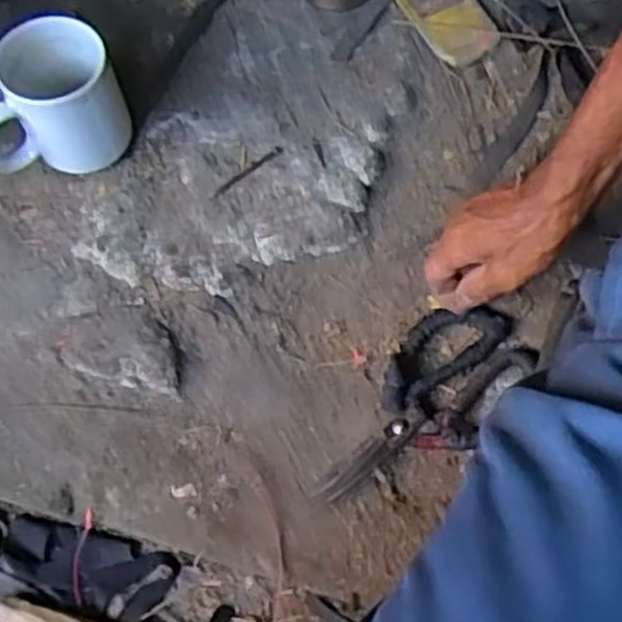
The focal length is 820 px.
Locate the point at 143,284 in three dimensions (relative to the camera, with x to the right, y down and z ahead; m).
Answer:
(-0.130, -0.021, 0.646)

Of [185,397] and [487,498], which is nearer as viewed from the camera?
[487,498]

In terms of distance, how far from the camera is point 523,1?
73.1 cm

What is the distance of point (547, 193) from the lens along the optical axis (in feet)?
1.681

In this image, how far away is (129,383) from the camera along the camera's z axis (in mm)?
624

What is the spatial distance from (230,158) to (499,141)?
22.9 cm

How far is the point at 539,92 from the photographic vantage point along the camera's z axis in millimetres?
702

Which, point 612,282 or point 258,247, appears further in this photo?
point 258,247

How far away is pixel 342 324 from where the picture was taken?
654 millimetres

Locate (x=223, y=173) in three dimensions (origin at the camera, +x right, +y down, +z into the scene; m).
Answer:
(-0.071, -0.112, 0.674)

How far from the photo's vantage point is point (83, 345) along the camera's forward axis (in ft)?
2.054

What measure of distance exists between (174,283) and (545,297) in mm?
292

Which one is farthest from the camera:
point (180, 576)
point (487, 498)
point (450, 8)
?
point (450, 8)

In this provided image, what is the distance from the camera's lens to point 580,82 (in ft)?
2.236

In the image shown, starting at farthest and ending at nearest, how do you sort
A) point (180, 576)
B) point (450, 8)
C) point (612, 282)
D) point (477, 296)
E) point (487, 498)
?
point (450, 8), point (180, 576), point (477, 296), point (612, 282), point (487, 498)

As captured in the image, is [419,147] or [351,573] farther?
[419,147]

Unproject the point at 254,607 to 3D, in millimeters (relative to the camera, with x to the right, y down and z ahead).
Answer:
(-43, 226, 633)

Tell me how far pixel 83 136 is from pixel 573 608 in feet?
1.651

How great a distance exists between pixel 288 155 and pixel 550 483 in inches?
18.25

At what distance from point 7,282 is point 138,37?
0.234m

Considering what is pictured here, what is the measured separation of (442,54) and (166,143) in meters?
0.254

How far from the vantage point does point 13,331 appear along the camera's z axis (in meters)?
0.635

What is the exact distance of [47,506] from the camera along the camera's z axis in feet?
2.105
